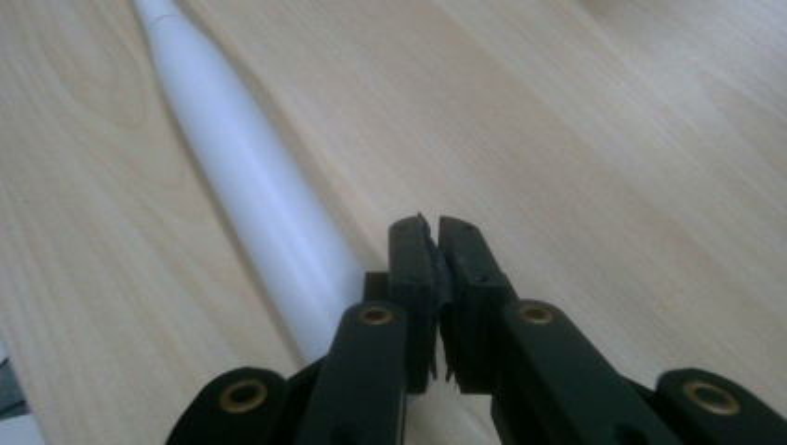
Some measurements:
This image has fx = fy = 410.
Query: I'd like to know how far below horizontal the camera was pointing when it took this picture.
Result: 69°
